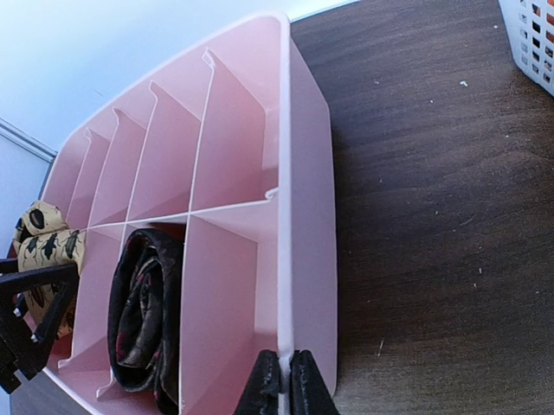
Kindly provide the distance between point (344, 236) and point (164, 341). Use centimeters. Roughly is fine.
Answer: They're about 12 cm apart.
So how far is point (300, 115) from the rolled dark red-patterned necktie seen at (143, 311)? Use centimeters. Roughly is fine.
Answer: roughly 13 cm
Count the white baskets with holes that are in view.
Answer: There is one, partly visible in the upper right corner.
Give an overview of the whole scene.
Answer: A pink plastic organizer split into compartments sits on a dark wood-grain surface, with rolled patterned fabric in some of its sections. Black gripper parts reach in at the left and bottom edges. Part of a white basket with holes shows in the upper right corner.
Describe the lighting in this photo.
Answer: The light is cool and bluish, brightest at the upper left, with the insides of the compartments in shadow.
